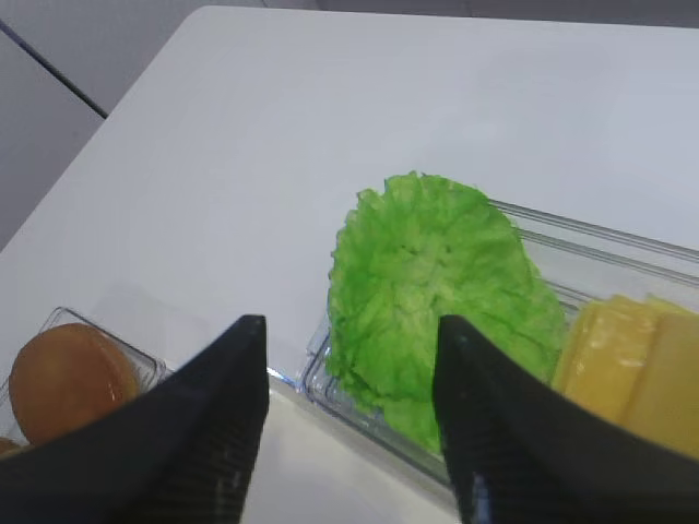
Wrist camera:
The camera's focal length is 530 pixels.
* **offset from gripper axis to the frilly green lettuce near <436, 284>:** right: 4.6 centimetres, down: 5.6 centimetres
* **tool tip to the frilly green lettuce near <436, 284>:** 16.8 centimetres
